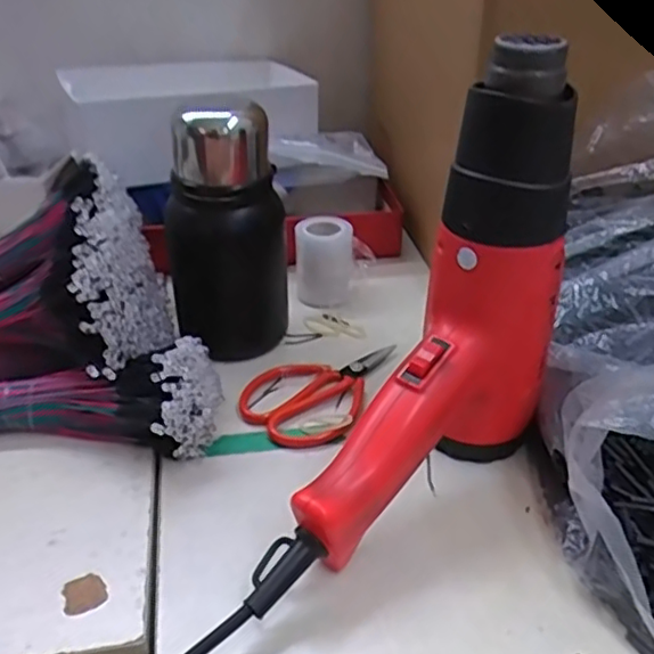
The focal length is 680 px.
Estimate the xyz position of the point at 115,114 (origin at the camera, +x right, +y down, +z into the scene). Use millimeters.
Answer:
(-181, -182, 584)

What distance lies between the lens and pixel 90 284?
1.343 ft

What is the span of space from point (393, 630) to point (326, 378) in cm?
19.4

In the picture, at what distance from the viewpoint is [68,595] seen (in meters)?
0.343

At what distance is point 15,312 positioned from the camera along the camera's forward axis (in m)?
0.445

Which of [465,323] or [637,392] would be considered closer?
[637,392]

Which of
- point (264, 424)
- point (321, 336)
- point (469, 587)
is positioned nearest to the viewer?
point (469, 587)

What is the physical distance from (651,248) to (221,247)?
0.292 metres

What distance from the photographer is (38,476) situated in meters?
0.414

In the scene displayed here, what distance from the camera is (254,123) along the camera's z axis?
0.448 metres

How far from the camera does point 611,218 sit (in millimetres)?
485

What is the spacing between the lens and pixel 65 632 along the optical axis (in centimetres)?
32.7

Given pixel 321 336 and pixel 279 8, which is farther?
pixel 279 8

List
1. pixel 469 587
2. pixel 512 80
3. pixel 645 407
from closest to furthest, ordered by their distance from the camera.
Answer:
1. pixel 645 407
2. pixel 512 80
3. pixel 469 587

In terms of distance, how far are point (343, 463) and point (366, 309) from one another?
0.250 metres

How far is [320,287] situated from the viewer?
571 millimetres

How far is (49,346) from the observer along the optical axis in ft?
1.479

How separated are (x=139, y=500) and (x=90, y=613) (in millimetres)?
71

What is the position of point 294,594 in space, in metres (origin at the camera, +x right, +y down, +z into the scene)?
(-0.017, 0.136, 0.346)

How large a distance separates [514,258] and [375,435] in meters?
0.117

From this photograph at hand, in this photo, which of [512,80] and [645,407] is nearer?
[645,407]

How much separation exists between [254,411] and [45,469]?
0.446 ft

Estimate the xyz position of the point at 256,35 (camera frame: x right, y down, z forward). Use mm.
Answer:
(-73, -302, 705)
